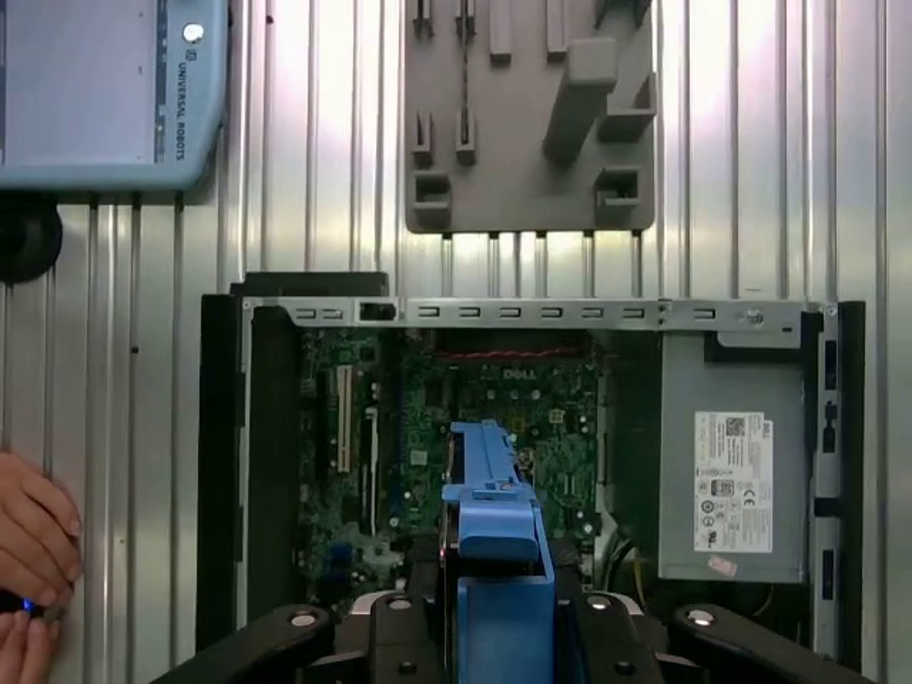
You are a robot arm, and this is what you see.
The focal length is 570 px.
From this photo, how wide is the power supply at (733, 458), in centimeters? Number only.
8.0

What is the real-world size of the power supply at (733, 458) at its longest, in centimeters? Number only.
12.0

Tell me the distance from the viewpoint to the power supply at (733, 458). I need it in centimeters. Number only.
31.3

